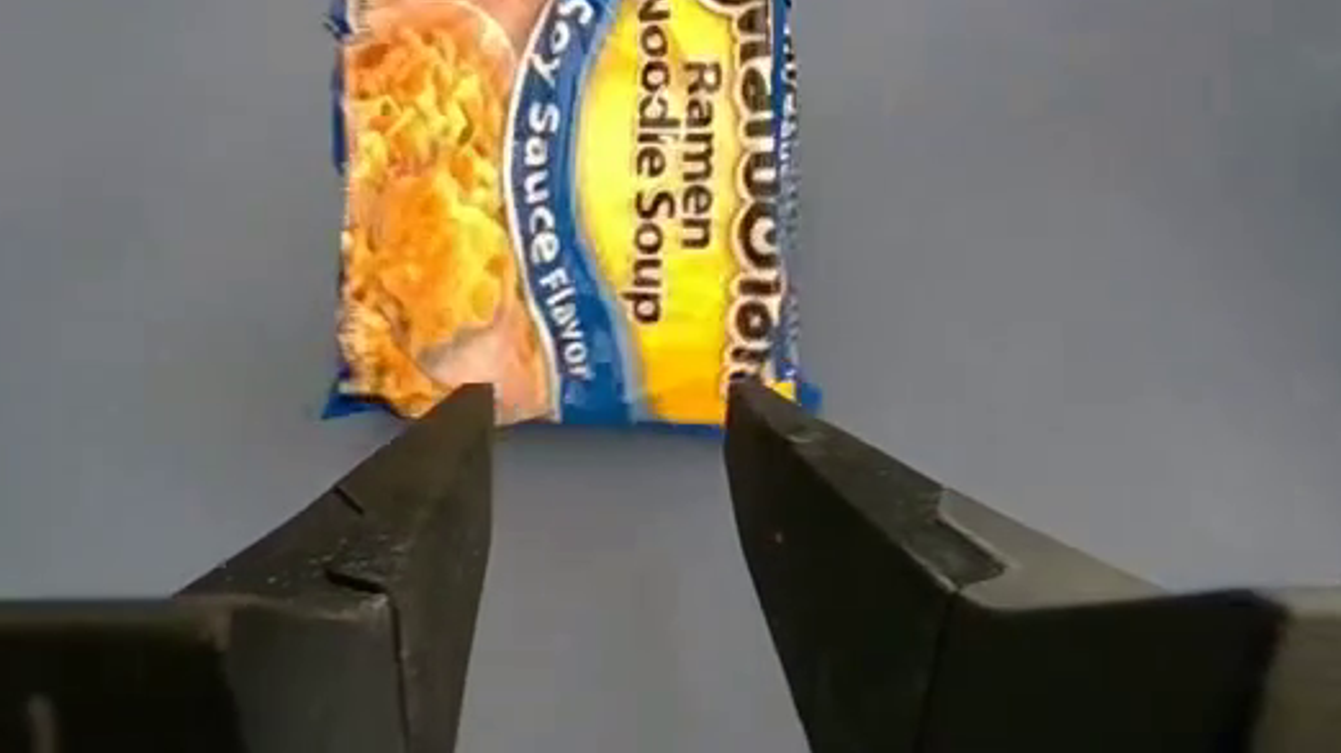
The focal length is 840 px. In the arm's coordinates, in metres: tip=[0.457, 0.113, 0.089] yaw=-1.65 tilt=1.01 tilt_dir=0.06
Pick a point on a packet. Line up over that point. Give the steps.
Packet: pixel (569, 134)
Spot straight below the gripper: (687, 613)
Error right in the picture ≈ -0.010 m
Error up in the picture ≈ 0.072 m
Picture right, in the arm's axes = (cos(yaw), sin(yaw)) = (cos(-1.65), sin(-1.65)) = (-0.079, -0.997)
Picture up, in the arm's axes = (-sin(yaw), cos(yaw)) = (0.997, -0.079)
Move = error right · picture right + error up · picture up = -0.010 · (-0.079, -0.997) + 0.072 · (0.997, -0.079) = (0.073, 0.004) m
Target = tip + move = (0.457, 0.113) + (0.073, 0.004) = (0.530, 0.117) m
Length of the move = √(0.073² + 0.004²) = 0.073 m
Lined up before the move (within 0.02 m)? 0.073 ≥ 0.02, so no
